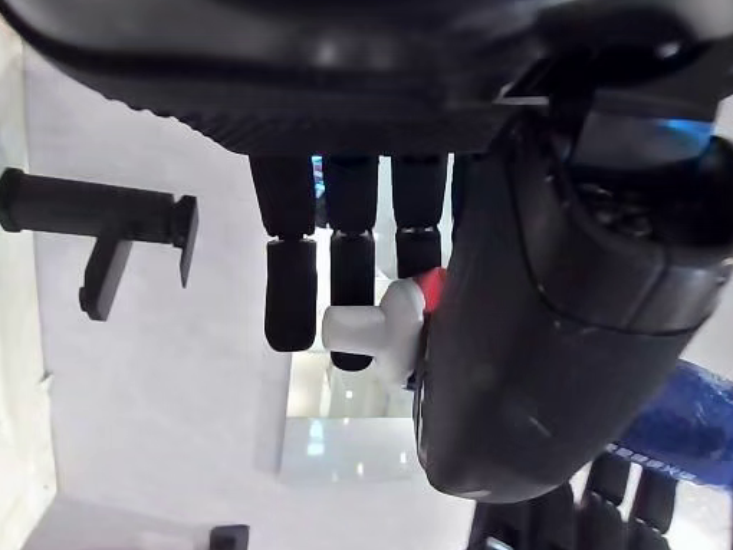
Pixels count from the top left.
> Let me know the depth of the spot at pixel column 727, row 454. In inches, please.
4.5 inches
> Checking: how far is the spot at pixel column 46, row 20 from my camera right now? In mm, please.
51 millimeters
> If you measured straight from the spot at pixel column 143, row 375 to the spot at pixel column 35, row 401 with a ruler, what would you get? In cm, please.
11.0 centimeters
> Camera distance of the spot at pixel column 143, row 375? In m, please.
0.610 meters
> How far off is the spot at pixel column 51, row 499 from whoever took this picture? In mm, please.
589 millimeters
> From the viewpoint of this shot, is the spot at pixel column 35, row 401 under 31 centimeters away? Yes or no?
no
